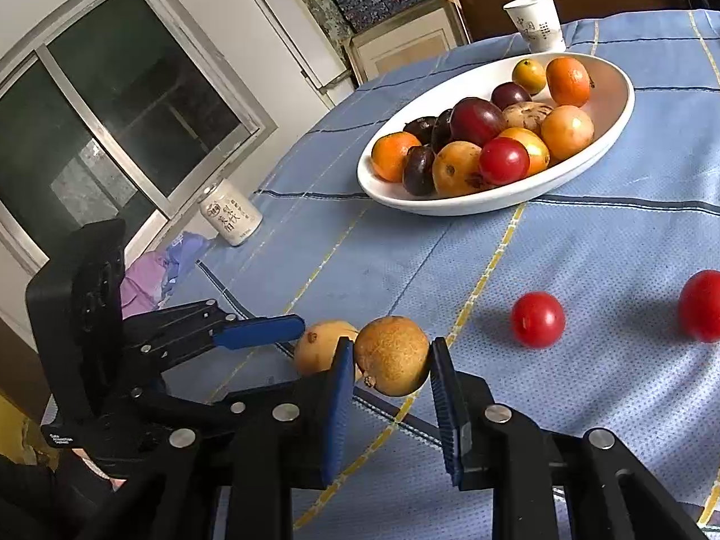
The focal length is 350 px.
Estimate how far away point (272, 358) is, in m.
0.257
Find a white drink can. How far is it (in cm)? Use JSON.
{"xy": [231, 211], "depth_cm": 43.6}
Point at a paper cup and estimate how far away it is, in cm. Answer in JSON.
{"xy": [538, 23], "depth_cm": 34.7}
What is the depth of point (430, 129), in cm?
29.8
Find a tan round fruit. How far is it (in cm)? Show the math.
Location: (324, 344)
Opposite edges: (297, 370), (343, 320)
Apparent span = sqrt((343 - 297)**2 + (370 - 320)**2) = 68 px
Real span ~ 4.0 cm
Depth = focal length * real span / apparent span = 350 * 4.0 / 68 = 20.6 cm
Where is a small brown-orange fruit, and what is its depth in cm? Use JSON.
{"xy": [394, 355], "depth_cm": 11.2}
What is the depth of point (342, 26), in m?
1.492
